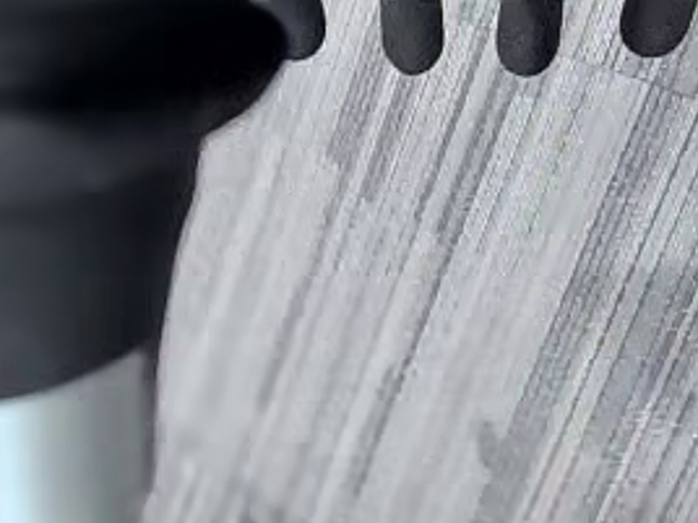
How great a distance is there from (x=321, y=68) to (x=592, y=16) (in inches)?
9.85

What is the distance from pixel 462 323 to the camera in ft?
2.204

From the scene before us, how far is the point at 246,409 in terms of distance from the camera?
31.50 inches

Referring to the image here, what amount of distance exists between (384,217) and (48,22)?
650 millimetres

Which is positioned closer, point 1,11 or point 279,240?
point 1,11

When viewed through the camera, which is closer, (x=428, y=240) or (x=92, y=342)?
(x=92, y=342)

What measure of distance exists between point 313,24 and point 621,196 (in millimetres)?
487

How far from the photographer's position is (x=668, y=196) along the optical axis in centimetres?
57.9

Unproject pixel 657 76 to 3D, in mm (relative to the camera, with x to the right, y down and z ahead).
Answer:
(234, -140, 571)

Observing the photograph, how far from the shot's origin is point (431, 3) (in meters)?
0.161

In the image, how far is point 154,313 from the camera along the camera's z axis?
0.256 feet

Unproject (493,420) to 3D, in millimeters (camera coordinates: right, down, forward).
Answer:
(122, 130, 667)

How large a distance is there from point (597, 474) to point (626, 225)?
7.81 inches

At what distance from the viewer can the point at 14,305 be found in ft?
0.207

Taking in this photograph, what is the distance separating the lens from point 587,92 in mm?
598

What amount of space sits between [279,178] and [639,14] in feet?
2.001

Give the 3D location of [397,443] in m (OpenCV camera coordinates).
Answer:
(0.044, 0.158, 0.715)

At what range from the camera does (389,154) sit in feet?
2.263

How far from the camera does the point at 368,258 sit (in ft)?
2.334

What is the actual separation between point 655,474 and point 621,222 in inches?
7.64

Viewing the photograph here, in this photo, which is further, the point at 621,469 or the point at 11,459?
the point at 621,469
